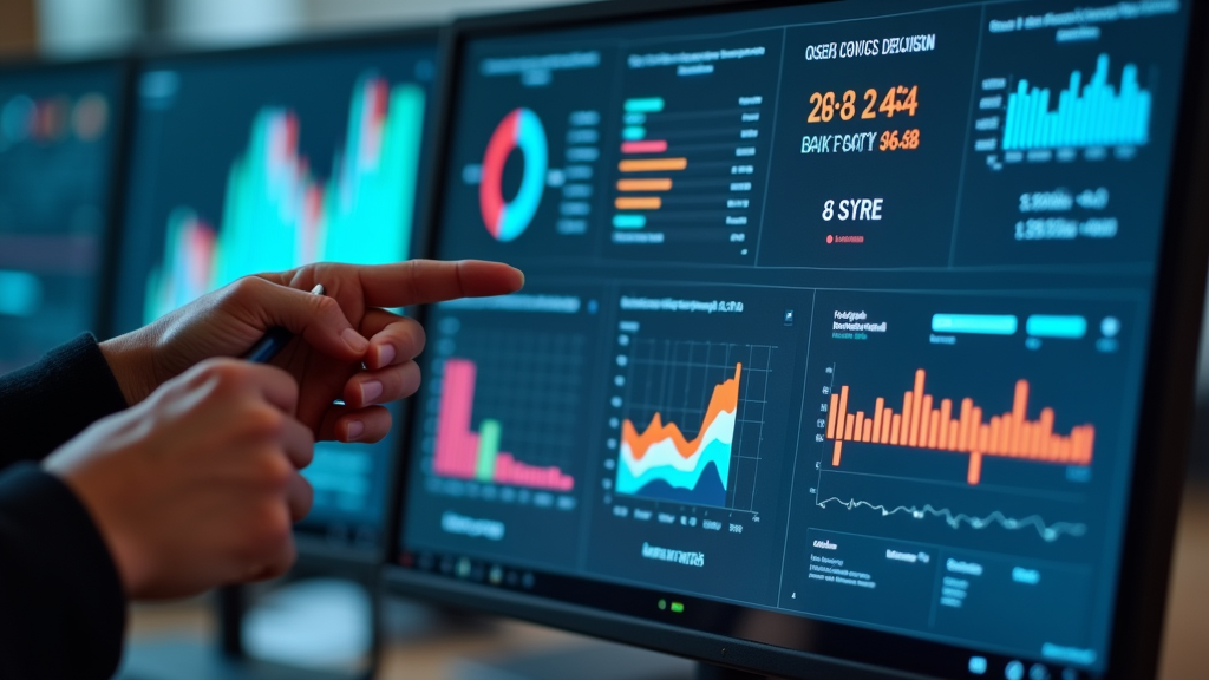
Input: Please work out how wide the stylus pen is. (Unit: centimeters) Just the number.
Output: 1.0
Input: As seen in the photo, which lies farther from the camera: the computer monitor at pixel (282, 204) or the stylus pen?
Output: computer monitor
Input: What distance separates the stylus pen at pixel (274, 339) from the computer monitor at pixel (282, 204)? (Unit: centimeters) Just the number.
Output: 27.9
